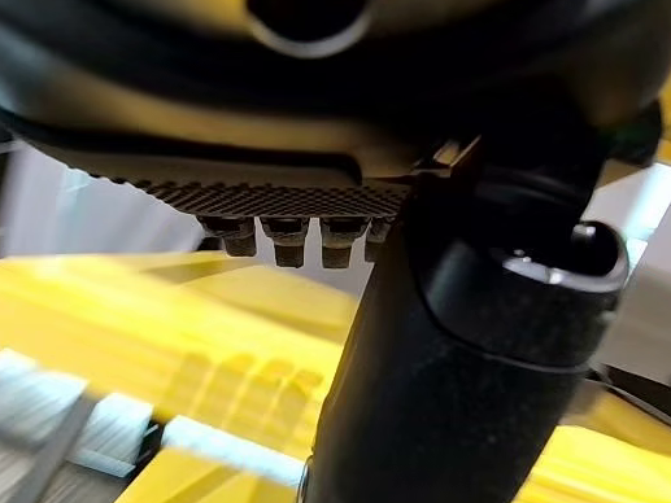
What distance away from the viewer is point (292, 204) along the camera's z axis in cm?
9.3

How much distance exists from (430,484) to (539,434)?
0.03 m

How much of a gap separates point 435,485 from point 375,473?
1.3 centimetres

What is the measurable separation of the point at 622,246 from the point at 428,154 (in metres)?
0.04

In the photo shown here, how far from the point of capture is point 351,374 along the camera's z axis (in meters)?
0.09

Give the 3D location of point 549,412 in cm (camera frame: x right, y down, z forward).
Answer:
(4.2, 3.2, 7.6)

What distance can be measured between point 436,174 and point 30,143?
6.8 centimetres

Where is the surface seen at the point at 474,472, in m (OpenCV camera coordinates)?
(0.029, 0.047, 0.081)

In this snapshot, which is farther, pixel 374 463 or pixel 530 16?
pixel 374 463

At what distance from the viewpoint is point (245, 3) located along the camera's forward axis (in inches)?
1.87

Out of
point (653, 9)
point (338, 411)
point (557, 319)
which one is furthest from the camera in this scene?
point (338, 411)

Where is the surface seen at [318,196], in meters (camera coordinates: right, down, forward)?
(-0.004, -0.012, 0.089)

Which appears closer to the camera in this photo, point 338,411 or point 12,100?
point 12,100

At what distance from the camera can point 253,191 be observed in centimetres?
8.6

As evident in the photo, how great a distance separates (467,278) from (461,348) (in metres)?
0.01

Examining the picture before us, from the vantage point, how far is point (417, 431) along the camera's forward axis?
0.08 meters

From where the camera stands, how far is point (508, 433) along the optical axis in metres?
0.08

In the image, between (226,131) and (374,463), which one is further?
(374,463)

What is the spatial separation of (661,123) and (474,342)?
0.04 metres

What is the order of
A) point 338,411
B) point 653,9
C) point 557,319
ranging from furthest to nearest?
1. point 338,411
2. point 557,319
3. point 653,9

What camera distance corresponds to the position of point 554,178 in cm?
6.9

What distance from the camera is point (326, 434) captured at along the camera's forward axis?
3.84 inches

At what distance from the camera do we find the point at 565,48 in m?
0.05
